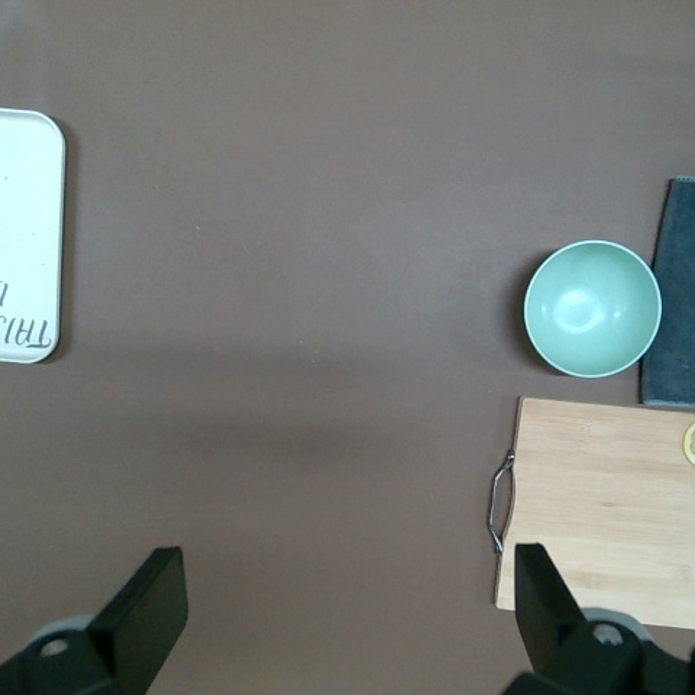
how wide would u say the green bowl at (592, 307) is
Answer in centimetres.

Approx. 13.0 centimeters

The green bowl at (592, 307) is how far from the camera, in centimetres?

Approx. 57.9 centimeters

